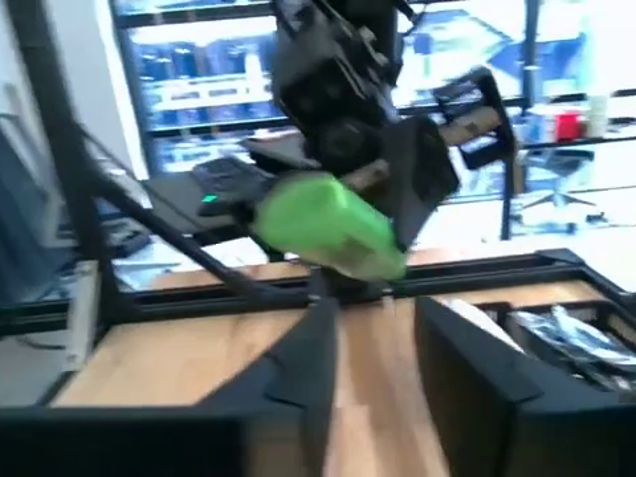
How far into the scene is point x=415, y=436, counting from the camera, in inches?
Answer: 15.9in from the camera.
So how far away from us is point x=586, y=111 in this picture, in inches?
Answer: The camera is 82.3in from point x=586, y=111.
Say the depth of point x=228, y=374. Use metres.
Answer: It's 0.526m away.
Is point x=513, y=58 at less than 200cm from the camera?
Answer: nope
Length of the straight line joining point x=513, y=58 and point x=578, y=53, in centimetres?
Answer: I'd say 50.4cm.
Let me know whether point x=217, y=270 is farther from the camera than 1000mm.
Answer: nope
